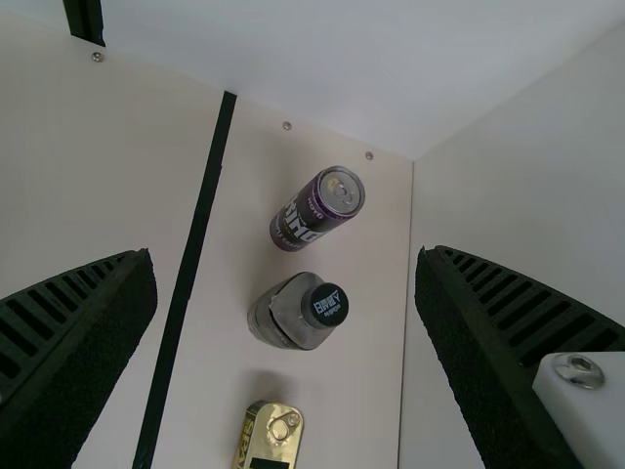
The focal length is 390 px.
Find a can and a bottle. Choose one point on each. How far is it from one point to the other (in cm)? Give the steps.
Can: pixel (330, 199), depth ~ 38.1 cm
Bottle: pixel (300, 312), depth ~ 34.8 cm
Difference in the image plane ~ 10.8 cm
Depth difference = 38.1 - 34.8 = 3.3 cm
Straight-line distance = sqrt(difference in the image plane**2 + depth difference**2) = sqrt(10.8**2 + 3.3**2) = 11.3 cm
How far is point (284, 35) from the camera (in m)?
0.44
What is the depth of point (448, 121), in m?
0.55
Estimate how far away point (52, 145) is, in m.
0.43
